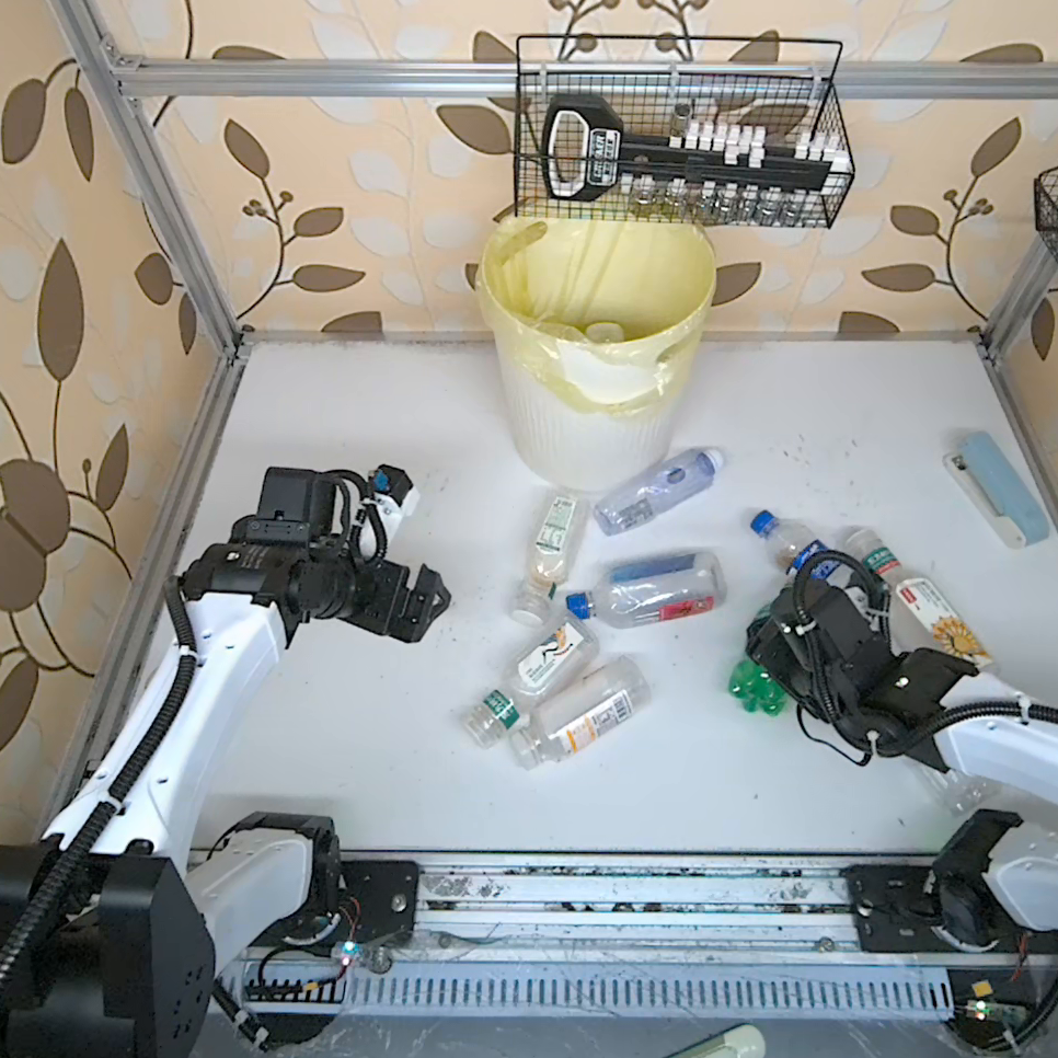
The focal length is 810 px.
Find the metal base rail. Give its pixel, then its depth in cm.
(433, 905), 76.1 cm
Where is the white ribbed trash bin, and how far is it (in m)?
(585, 412), 0.880 m
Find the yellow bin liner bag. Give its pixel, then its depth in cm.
(608, 314), 108.3 cm
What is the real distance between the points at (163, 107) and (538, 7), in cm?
47.7
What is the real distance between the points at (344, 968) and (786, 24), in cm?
104.6
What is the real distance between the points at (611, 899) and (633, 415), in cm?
47.5
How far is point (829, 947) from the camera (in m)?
0.73
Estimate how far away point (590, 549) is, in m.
1.00
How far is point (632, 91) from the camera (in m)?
0.93
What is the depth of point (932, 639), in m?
0.85
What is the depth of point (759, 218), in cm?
90.0
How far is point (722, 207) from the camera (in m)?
0.89
